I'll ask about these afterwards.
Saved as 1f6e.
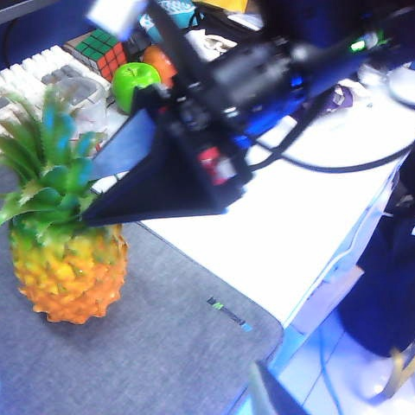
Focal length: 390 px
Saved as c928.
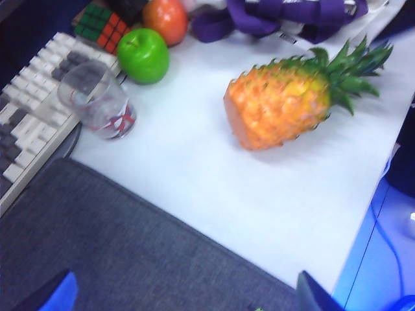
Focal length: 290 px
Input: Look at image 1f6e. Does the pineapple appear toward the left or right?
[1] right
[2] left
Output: [2] left
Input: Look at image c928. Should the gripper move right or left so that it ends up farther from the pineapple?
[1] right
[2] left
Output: [2] left
